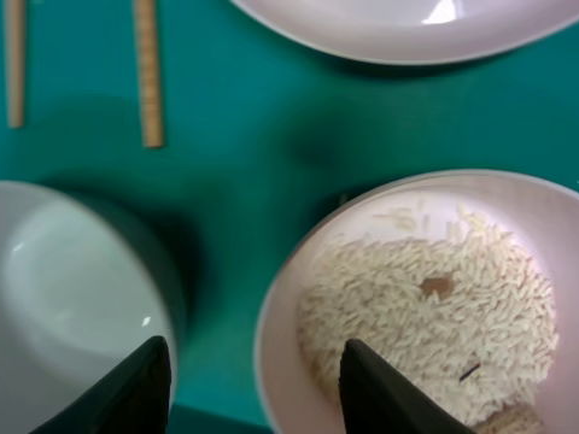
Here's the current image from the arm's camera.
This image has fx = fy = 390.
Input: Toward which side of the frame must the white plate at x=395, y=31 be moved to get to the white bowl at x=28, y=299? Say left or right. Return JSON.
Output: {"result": "left"}
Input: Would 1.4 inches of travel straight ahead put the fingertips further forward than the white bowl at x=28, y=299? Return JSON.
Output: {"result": false}
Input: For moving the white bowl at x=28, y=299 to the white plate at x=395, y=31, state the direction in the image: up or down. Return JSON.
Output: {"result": "up"}
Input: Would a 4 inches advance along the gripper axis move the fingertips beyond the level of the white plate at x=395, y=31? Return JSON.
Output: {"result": true}
